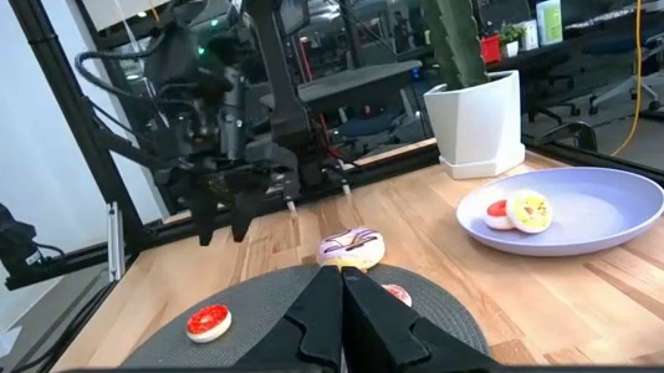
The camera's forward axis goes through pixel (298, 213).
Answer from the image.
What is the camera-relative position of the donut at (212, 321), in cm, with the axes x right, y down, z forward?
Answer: -10.0, 11.5, 43.0
